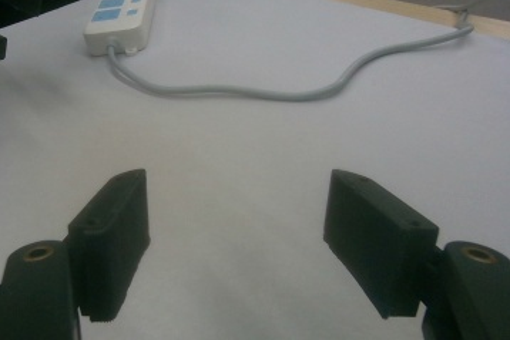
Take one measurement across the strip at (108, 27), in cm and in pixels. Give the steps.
Physical span ≈ 7.4 cm
Edge pixels: (86, 27), (150, 27)
Apparent span = 150 - 86 = 64 px
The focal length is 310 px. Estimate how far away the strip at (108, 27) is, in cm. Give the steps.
Depth = focal length * physical span / apparent span = 310 * 7.4 / 64 = 35.8 cm
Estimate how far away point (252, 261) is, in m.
0.183
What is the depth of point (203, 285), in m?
0.177
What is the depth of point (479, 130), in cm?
23.4
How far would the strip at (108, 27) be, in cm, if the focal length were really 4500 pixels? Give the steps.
Depth = focal length * physical span / apparent span = 4500 * 7.4 / 64 = 520.3 cm
